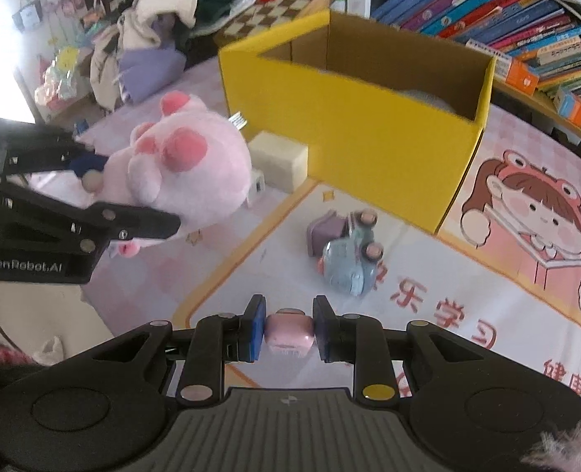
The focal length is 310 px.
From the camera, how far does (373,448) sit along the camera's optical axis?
0.132ft

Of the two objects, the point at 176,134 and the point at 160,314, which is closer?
the point at 176,134

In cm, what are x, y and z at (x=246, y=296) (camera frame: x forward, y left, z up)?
(23.4, 3.4, -4.7)

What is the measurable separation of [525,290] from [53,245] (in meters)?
0.334

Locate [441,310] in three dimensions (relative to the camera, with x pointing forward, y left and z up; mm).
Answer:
(219, -119, -59)

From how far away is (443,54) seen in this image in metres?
0.303

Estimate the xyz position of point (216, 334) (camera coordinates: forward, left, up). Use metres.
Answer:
(0.086, 0.021, -0.029)

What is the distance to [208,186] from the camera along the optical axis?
0.147 meters

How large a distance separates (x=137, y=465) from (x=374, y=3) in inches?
27.37

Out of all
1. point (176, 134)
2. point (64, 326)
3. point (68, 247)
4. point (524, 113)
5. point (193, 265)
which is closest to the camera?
point (68, 247)

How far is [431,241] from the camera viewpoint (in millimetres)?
257

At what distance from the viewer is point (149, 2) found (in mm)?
393

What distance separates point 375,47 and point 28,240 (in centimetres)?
42.7

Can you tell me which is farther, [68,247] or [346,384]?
[346,384]

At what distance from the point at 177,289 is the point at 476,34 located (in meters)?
0.626

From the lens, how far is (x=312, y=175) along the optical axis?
0.992 feet

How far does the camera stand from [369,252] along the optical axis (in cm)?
20.3

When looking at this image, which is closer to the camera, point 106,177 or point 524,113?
point 106,177

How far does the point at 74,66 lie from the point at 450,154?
989mm

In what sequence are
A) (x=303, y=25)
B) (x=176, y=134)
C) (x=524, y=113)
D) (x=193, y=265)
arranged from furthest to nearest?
(x=524, y=113) → (x=303, y=25) → (x=193, y=265) → (x=176, y=134)

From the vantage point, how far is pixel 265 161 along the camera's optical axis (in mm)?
282

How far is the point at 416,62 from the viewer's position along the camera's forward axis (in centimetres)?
33.3

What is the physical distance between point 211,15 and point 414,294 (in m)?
0.600
